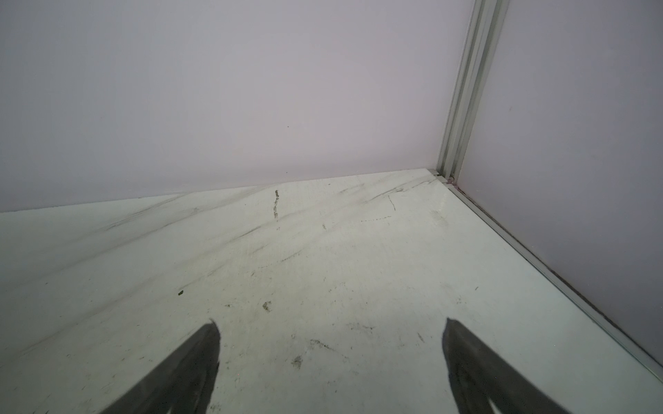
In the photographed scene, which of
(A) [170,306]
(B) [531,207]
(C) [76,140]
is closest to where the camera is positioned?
(A) [170,306]

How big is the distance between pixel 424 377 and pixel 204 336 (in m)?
0.164

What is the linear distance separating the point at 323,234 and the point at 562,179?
29.8cm

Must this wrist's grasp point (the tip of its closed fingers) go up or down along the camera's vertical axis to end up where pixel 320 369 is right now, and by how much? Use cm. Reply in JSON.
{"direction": "down", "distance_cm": 7.1}

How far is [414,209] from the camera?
336mm

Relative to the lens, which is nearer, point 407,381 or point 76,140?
point 407,381

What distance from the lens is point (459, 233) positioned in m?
0.294

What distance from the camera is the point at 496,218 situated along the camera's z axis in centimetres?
38.2

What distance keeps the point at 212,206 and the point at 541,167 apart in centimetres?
46.0

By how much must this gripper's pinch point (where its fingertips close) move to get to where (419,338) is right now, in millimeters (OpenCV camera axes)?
(78, 58, 99)

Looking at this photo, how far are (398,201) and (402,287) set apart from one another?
0.146m

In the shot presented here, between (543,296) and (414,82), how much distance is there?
1.050 ft

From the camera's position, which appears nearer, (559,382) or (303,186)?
(559,382)

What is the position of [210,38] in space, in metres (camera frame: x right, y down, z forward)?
(-0.157, -0.203, 0.311)

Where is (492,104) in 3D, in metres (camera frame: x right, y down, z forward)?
(0.260, -0.141, 0.366)

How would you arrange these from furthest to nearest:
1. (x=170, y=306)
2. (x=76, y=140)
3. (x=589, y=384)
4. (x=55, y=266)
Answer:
(x=76, y=140)
(x=55, y=266)
(x=170, y=306)
(x=589, y=384)

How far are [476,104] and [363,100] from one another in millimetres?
192

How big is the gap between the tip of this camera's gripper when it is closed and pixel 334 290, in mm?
142

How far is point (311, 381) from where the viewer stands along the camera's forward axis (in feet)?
0.560

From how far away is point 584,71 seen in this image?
25.0cm

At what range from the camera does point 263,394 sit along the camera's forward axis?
165mm

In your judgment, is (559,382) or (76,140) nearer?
(559,382)

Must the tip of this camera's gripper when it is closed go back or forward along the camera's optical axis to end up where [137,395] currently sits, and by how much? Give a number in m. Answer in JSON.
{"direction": "back", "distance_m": 0.033}

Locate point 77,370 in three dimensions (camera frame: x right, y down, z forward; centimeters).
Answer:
(-19.3, 12.3, 17.9)

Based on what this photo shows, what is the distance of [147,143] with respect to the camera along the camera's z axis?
364 millimetres

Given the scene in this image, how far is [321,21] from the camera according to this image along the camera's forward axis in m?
0.321

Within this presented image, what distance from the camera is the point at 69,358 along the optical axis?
0.186m
